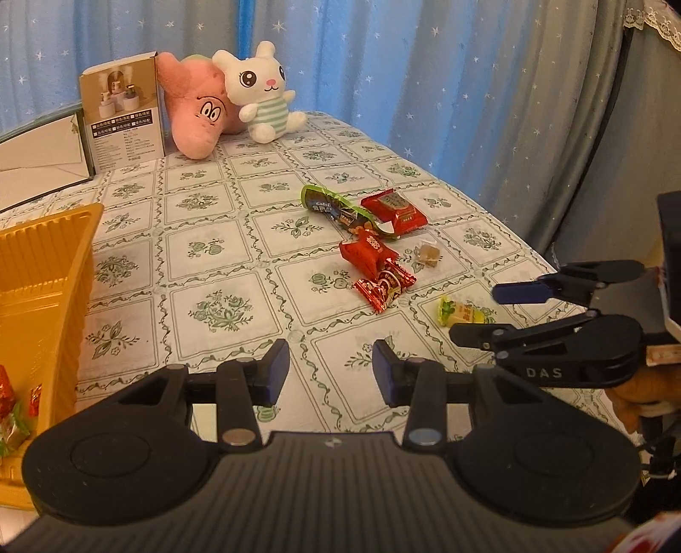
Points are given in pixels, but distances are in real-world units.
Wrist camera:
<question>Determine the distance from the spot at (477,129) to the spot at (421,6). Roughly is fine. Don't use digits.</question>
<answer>Four hundred fifty-six millimetres.</answer>
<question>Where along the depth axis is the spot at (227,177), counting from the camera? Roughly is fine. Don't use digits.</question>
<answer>Four hundred thirteen millimetres.</answer>
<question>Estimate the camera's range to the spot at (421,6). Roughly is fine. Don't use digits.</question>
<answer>Five hundred ninety-two millimetres.</answer>
